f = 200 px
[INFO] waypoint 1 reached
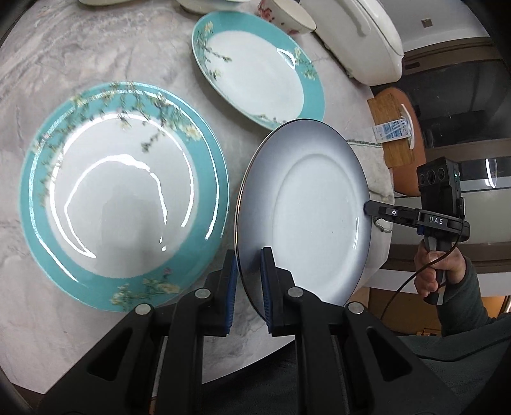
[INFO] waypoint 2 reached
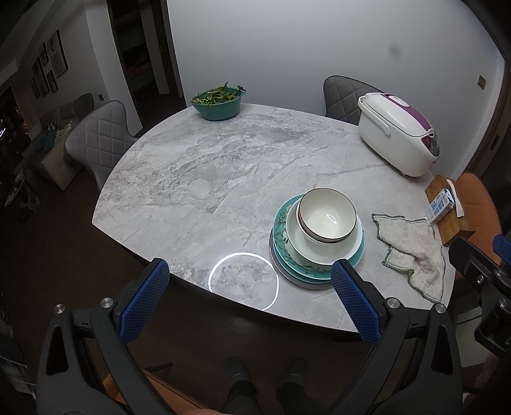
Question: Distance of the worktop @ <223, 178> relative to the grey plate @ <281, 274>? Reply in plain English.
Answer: Estimated: 31.8 cm.

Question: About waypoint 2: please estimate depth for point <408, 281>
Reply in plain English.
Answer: 33.1 cm, roughly.

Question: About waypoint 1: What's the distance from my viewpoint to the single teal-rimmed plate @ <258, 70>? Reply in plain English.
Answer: Somewhere near 23.8 cm.

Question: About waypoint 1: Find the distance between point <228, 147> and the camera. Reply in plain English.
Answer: About 21.2 cm.

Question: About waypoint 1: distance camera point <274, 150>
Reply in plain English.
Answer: The camera is 14.1 cm from point <274, 150>.

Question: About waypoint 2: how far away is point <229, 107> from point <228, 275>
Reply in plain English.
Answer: I'd say 62.6 cm.

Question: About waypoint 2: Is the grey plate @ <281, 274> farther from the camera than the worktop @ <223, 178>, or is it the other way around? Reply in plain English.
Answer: My answer is the worktop.

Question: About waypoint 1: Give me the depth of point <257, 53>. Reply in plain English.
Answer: Close to 23.9 cm.

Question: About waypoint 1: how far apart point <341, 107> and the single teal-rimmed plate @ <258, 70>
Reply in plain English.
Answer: Approximately 24.2 cm.

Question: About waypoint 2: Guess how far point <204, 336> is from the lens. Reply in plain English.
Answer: The depth is 112.5 cm.

